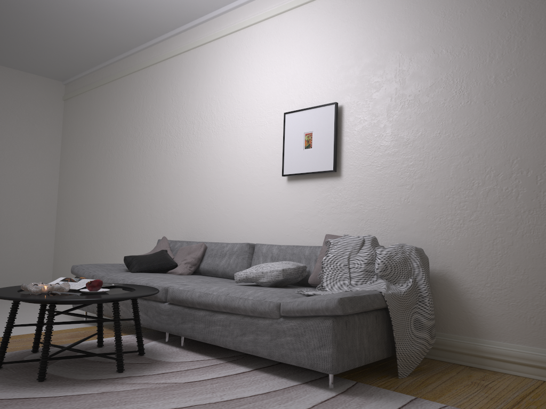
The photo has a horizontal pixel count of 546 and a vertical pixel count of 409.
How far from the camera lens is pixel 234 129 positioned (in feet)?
15.6

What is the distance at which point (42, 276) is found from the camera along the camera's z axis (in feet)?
23.7

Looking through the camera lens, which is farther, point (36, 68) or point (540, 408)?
point (36, 68)

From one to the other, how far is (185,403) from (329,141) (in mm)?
2363

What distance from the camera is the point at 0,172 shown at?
22.4 feet

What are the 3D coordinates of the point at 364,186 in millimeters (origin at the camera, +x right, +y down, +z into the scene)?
(567, -148, 3694)

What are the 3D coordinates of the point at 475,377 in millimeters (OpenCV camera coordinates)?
(1083, 1021, 2787)

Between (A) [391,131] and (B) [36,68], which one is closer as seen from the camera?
(A) [391,131]

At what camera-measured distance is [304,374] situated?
2.71m

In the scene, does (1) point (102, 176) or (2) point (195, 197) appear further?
(1) point (102, 176)

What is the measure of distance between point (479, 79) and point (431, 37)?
0.51 meters

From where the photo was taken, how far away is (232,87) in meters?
4.83

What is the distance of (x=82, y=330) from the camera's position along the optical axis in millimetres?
3820

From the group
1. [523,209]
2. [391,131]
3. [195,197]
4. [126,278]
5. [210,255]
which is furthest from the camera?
[195,197]

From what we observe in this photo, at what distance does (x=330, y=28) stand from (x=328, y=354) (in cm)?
281

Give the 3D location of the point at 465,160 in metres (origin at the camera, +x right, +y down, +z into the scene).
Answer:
(1.17, -0.30, 3.18)

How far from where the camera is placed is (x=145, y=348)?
3.25 m

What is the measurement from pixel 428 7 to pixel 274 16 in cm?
162

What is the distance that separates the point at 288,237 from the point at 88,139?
4180mm

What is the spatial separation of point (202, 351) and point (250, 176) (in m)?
1.87

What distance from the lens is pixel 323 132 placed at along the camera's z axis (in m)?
3.92

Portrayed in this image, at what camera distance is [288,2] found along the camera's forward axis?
436cm

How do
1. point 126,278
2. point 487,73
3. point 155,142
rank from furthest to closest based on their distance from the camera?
point 155,142 > point 126,278 > point 487,73
